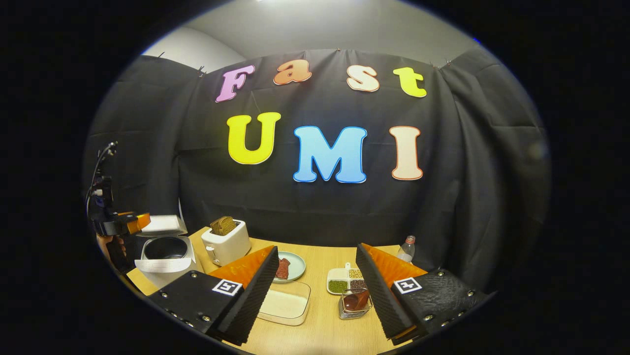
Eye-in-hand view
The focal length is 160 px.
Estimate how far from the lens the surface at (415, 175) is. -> Close to 27.0 inches.
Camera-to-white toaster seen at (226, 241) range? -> It's about 17.3 inches away.
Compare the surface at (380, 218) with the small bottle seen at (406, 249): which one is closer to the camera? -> the small bottle seen at (406, 249)
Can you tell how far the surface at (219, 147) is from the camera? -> Estimated at 28.8 inches.
